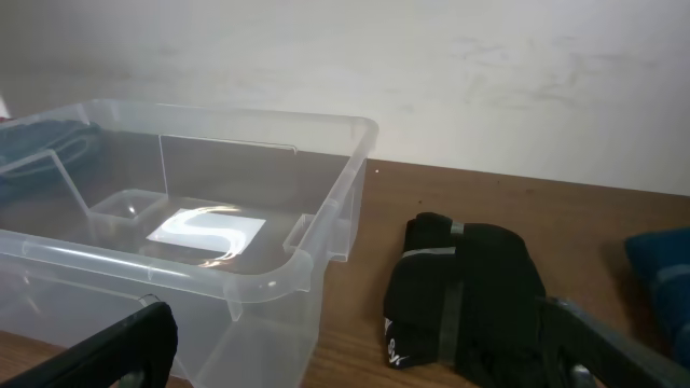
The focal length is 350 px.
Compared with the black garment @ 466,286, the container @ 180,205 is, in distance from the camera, farther.
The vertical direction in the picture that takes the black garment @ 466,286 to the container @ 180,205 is up.
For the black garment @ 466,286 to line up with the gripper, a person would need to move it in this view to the left.
